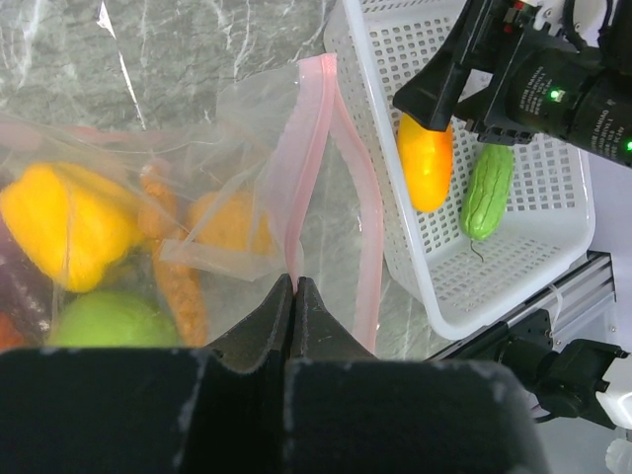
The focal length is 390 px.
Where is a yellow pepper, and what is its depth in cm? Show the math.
Location: (71, 217)
Edge pixels: (26, 171), (116, 261)
Span in the image = √((116 - 26)² + (261 - 171)²) = 127 px
Real span ≈ 8.1 cm
Distance = focal length × real span / span in the image = 390 × 8.1 / 127 = 24.9 cm
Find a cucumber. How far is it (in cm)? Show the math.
Location: (492, 175)
Edge pixels: (469, 187), (507, 198)
Span in the image = √((507 - 469)² + (198 - 187)²) = 40 px
Real span ≈ 4.4 cm
Distance = focal length × real span / span in the image = 390 × 4.4 / 40 = 42.9 cm
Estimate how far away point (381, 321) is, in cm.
44.5
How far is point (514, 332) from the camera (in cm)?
54.2
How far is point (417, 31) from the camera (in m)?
0.427
